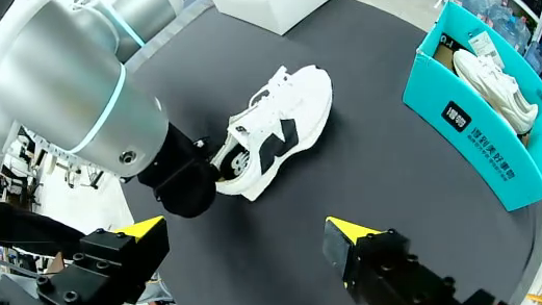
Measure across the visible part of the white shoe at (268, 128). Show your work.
True span ≈ 11.7 cm
Opposite edges: (247, 107), (294, 154)
Span in pixels = √((294 − 247)² + (154 − 107)²) = 66 px
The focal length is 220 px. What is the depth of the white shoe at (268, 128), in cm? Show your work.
Distance = focal length × true span ÷ span in pixels = 220 × 11.7 ÷ 66 = 39.0 cm
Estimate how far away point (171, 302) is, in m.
0.900
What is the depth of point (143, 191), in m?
0.551
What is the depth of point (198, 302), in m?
0.373
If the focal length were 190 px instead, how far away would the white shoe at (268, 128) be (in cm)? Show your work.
Distance = focal length × true span ÷ span in pixels = 190 × 11.7 ÷ 66 = 33.7 cm
